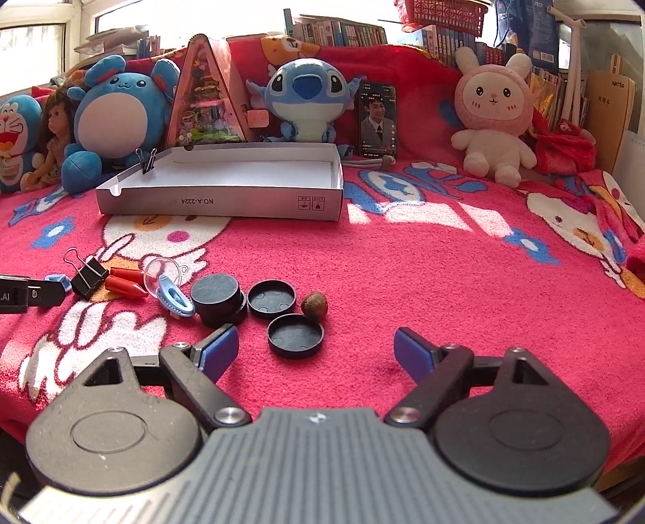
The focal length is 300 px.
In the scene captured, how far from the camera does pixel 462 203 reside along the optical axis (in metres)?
0.366

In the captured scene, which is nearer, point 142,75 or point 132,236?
point 132,236

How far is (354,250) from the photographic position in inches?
10.36

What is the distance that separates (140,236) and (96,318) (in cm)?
11.8

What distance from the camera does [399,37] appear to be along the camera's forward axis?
0.543 meters

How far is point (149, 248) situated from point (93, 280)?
0.219ft

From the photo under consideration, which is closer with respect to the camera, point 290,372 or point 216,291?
point 290,372

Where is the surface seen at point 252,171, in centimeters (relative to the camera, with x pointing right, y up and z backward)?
(-9.9, 12.8, -43.1)

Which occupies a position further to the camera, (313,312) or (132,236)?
(132,236)

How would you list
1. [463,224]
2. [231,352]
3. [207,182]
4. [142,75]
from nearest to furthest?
[231,352] → [463,224] → [207,182] → [142,75]

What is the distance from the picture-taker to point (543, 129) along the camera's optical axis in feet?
1.500

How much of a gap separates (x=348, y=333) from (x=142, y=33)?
78.7 centimetres

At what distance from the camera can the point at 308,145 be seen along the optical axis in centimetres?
47.3

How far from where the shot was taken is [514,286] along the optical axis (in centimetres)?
21.9

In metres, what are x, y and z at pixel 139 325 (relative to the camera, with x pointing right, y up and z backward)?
(-0.119, -0.045, -0.170)

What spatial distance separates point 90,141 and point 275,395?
554mm

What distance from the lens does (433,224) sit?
306mm

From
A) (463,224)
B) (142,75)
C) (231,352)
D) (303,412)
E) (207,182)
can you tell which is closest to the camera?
(303,412)

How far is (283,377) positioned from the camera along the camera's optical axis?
15.2 centimetres

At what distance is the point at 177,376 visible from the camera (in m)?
0.070

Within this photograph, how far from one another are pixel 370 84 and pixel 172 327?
554mm

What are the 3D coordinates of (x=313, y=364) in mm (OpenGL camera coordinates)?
(-3, -59, -160)

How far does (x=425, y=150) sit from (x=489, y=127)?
0.139 m
